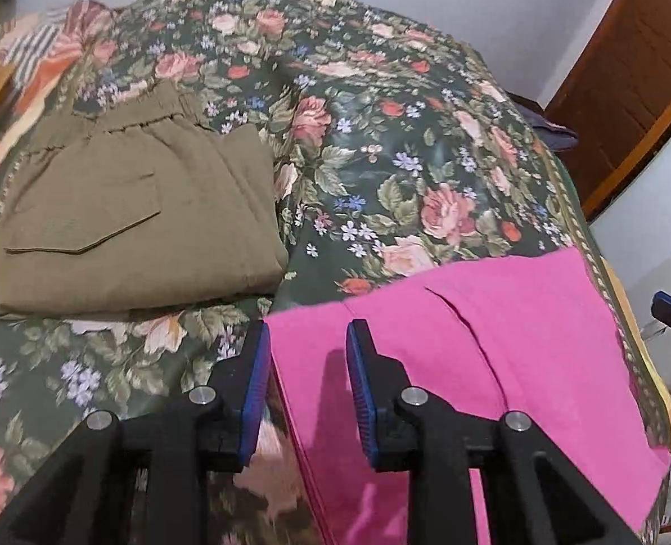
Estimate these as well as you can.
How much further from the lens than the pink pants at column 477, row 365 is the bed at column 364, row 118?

Along the optical axis, the bed at column 364, row 118 is offset behind the pink pants at column 477, row 365 by 0.134 m.

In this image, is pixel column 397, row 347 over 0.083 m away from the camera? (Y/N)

Y.

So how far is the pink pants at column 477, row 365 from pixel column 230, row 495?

As the crow flies, the pink pants at column 477, row 365 to pixel column 230, row 495 is 0.144 m.

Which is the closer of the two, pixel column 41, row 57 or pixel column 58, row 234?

Measured from the camera, the closer of pixel column 41, row 57 and pixel column 58, row 234 is pixel column 58, row 234.

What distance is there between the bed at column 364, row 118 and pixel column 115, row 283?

The distance from the bed at column 364, row 118 to pixel column 115, row 283 is 0.253 m.

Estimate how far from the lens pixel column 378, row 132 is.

Pixel column 378, row 132 is at a depth of 0.301 m.

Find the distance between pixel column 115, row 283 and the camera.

The distance from the camera to pixel column 115, row 283 is 0.173 m.

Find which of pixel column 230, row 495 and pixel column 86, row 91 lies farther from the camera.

Depth comparison of pixel column 230, row 495 and pixel column 86, row 91: the farther is pixel column 86, row 91.

